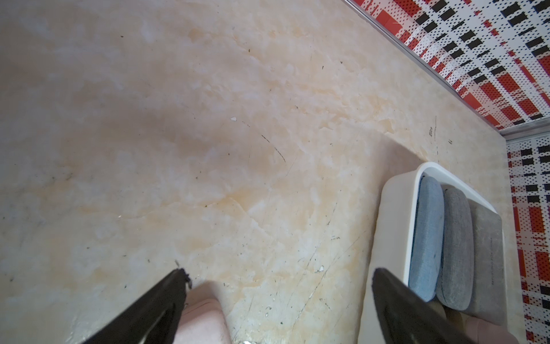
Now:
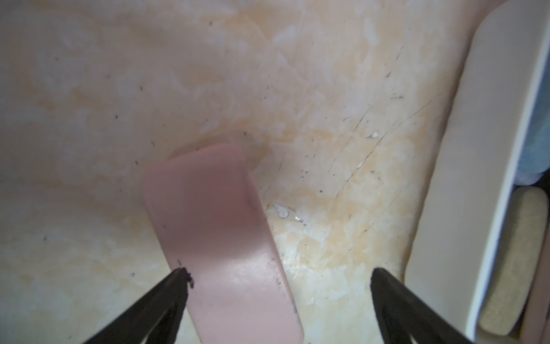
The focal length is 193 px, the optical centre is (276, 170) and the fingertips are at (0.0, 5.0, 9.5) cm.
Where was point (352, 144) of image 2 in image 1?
[304, 279]
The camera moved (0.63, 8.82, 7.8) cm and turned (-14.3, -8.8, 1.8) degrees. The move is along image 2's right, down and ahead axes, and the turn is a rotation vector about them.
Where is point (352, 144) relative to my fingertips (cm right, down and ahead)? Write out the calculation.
Same point in image 1: (304, 279)
Lens distortion: small, but non-square pixels can throw off triangulation
Estimated depth ~ 18.4 cm
Right of the camera ~ 7.2 cm
Down from the camera ~ -2.3 cm
From the fingertips = (right, down, depth) - fingertips = (7.2, -2.3, 18.4) - (0.0, 5.0, 9.5) = (7.2, -7.3, 8.9) cm
Would closing now pinch that exact spot? no
